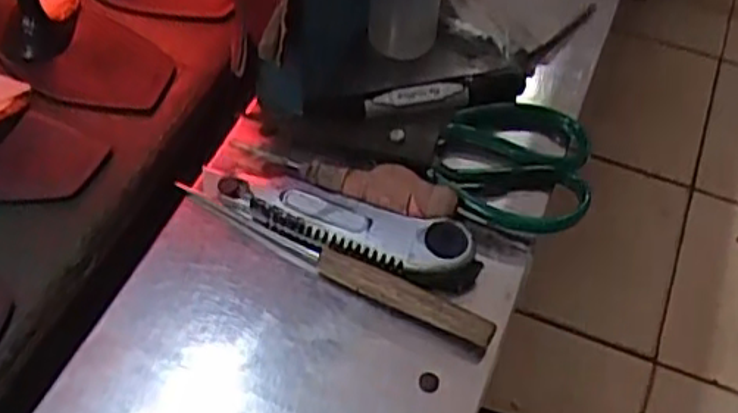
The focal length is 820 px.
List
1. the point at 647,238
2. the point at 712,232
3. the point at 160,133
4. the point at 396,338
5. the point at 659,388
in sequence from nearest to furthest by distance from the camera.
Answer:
1. the point at 396,338
2. the point at 160,133
3. the point at 659,388
4. the point at 712,232
5. the point at 647,238

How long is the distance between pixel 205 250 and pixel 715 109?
60.60 inches

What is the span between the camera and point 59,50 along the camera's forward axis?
0.599 metres

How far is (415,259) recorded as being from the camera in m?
0.451

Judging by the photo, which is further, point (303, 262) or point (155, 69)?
point (155, 69)

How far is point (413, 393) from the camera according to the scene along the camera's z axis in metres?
0.422

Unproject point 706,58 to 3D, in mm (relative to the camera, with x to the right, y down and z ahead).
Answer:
(784, -345, 1912)

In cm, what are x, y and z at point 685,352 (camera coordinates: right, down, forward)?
(56.8, 26.1, 147.8)

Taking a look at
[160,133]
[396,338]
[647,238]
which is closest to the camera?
[396,338]

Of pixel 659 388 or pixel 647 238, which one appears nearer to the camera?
pixel 659 388

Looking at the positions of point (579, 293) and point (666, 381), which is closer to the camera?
point (666, 381)

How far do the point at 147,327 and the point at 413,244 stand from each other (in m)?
0.149

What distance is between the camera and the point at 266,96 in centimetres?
53.1

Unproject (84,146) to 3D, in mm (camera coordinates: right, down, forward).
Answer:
(-187, -40, 542)

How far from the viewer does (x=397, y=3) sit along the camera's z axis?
609 mm

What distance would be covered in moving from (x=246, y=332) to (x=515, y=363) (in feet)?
2.996

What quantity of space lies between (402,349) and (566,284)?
1542 mm

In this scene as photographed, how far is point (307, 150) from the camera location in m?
0.524

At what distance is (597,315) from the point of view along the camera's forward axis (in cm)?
196.3

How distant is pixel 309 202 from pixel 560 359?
91.5 cm

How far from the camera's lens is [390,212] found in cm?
46.6

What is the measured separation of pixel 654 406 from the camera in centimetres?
128.7

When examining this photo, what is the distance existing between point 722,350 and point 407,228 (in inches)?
47.43
